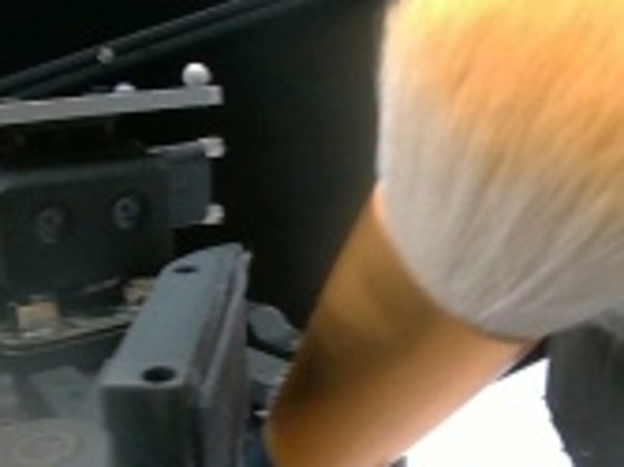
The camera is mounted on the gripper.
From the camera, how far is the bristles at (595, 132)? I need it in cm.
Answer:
5.2 centimetres.
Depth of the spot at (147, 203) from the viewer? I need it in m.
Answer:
0.207 metres.
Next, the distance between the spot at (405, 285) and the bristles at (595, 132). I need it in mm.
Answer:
25 millimetres.
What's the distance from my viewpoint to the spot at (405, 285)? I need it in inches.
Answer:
2.8 inches.
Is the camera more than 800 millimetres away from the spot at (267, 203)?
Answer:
Yep.
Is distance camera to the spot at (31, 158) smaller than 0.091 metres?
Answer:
Nope.
